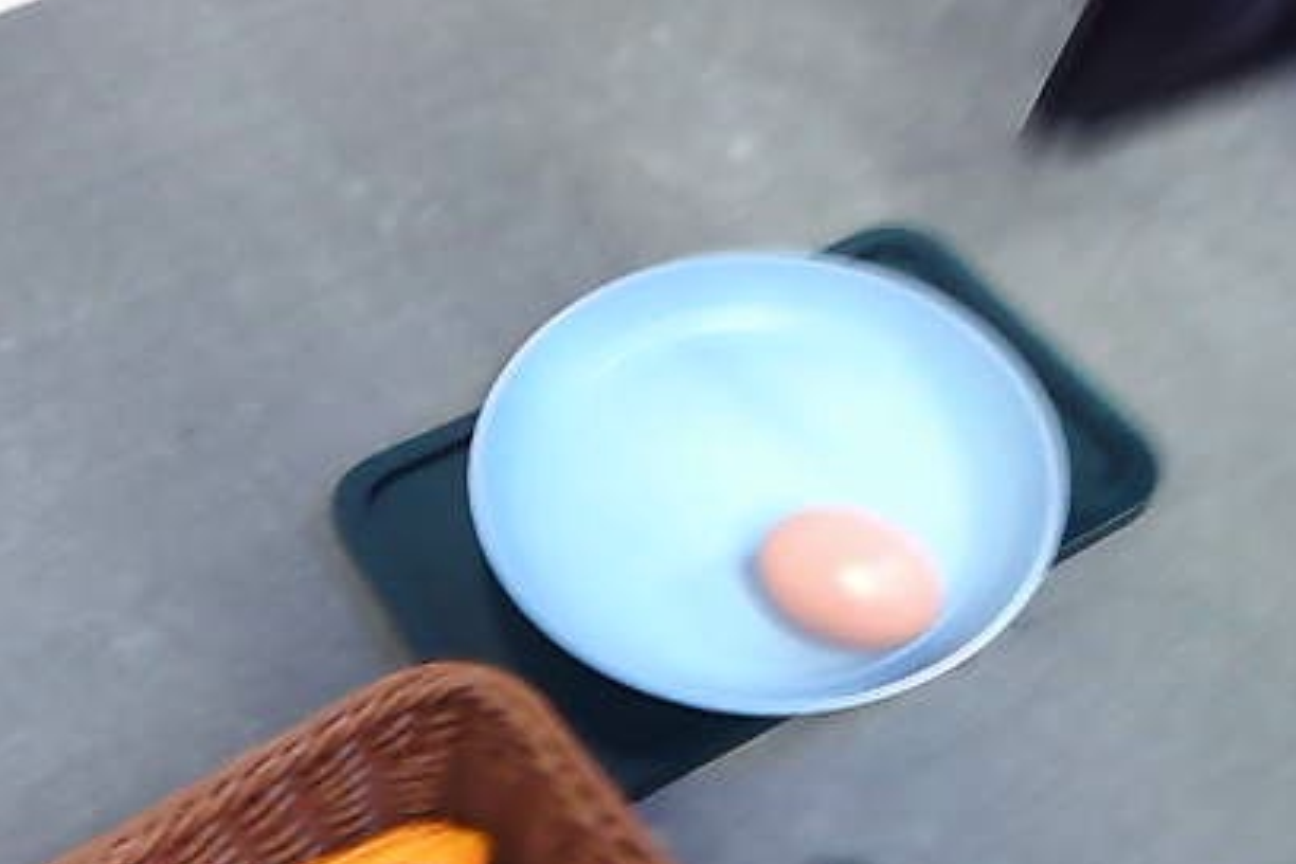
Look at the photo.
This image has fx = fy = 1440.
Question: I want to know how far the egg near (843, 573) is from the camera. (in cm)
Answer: roughly 46.8 centimetres

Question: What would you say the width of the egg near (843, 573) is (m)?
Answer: roughly 0.044 metres

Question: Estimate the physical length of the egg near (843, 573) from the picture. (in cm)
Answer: roughly 6.2 centimetres

